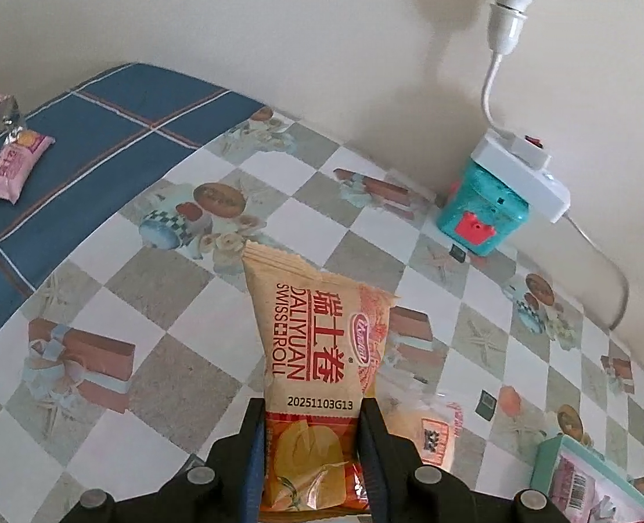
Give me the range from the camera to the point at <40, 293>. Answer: About 21.7 cm
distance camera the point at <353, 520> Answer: About 18.8 cm
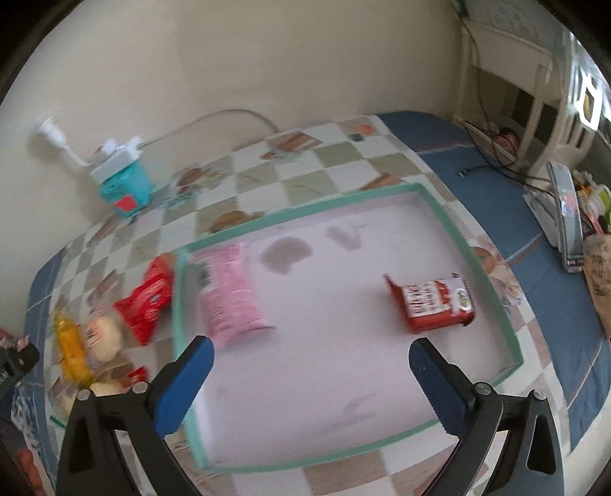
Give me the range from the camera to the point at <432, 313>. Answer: About 17.2 cm
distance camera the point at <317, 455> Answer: About 14.9 cm
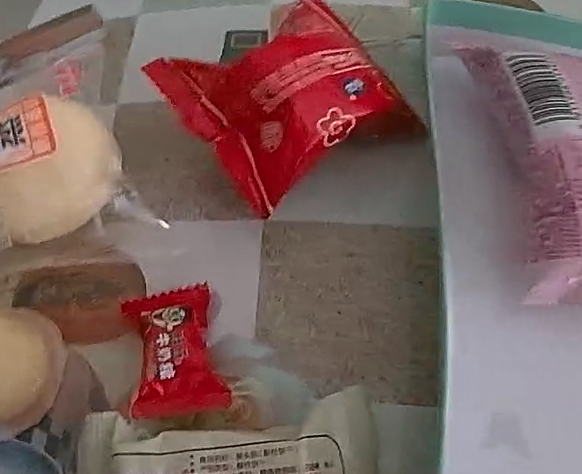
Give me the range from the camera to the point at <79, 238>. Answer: About 18.6 cm
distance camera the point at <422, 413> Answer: About 15.8 cm
